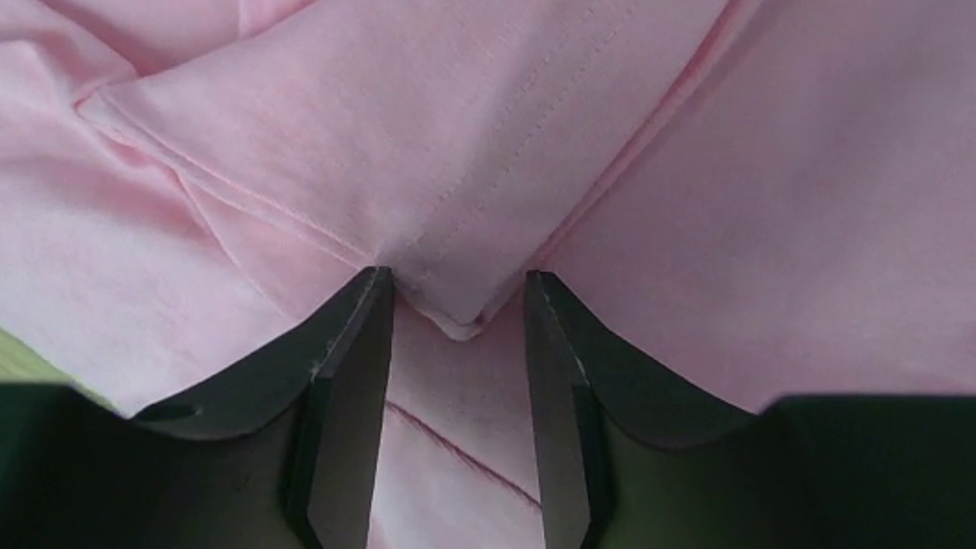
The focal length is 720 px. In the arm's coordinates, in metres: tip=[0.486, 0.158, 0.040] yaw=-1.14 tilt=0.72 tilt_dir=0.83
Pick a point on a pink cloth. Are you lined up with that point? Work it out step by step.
Pink cloth: pixel (679, 33)
Where the gripper would land if it went straight down: (466, 272)
Error right in the image ≈ 0.041 m
Error up in the image ≈ 0.051 m
Image right, in the arm's axes = (cos(yaw), sin(yaw)) = (cos(-1.14), sin(-1.14)) = (0.418, -0.909)
Image up, in the arm's axes = (-sin(yaw), cos(yaw)) = (0.909, 0.418)
Move = error right * image right + error up * image up = 0.041 * (0.418, -0.909) + 0.051 * (0.909, 0.418) = (0.063, -0.016) m
New position = tip + move = (0.486, 0.158) + (0.063, -0.016) = (0.549, 0.142) m
Distance to move = sqrt(0.063^2 + (-0.016)^2) = 0.065 m
Lined up (within 0.02 m)? 0.065 >= 0.02, so no
